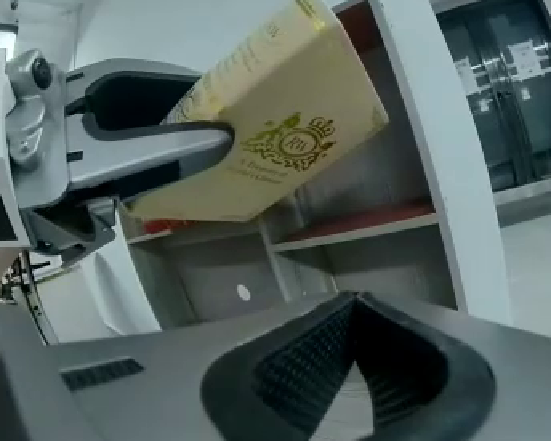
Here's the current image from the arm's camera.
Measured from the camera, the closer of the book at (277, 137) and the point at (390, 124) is the book at (277, 137).
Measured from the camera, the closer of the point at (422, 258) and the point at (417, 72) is the point at (417, 72).
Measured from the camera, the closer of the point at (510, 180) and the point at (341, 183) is the point at (341, 183).
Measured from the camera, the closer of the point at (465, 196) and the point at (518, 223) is the point at (465, 196).
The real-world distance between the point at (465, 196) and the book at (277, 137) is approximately 32 centimeters.
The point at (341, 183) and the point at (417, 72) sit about 23 centimeters from each other.
